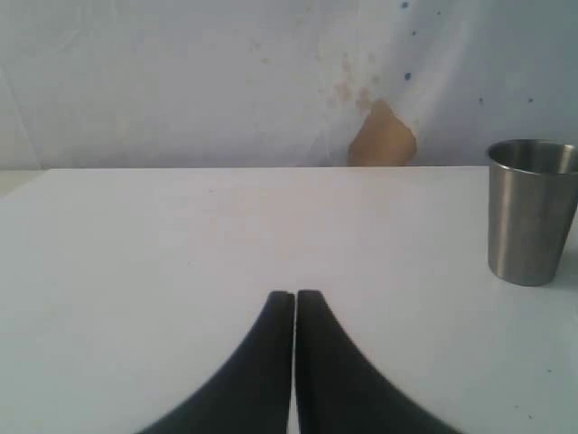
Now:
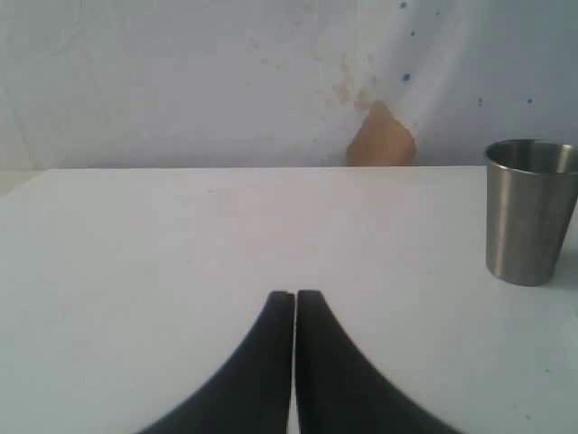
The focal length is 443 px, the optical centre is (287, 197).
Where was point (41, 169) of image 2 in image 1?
[43, 168]
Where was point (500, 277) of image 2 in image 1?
[502, 277]
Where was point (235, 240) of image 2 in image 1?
[236, 239]
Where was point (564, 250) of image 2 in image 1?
[567, 250]
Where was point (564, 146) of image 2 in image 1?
[566, 147]
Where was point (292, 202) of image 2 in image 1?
[293, 202]
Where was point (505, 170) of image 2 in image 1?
[507, 170]
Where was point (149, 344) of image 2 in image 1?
[151, 344]
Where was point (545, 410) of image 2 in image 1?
[547, 411]
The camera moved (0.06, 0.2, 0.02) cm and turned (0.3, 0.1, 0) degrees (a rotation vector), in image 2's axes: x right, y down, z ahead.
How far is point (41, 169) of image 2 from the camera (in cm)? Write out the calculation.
Match in image 1: (43, 168)
Lens distortion: small
Corrected for the turn = (43, 168) rotated by (-0.3, -0.1, 0) degrees = (42, 170)
Shift in x = 42 - 41 = 1 px, too small to triangulate
Estimated depth ~ 81.5 cm
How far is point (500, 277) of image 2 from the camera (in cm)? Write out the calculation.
Match in image 1: (502, 277)
Lens distortion: small
Corrected for the turn = (502, 277) rotated by (-0.3, -0.1, 0) degrees = (501, 279)
Shift in y = 279 - 277 = 2 px, too small to triangulate
Estimated depth ~ 44.2 cm
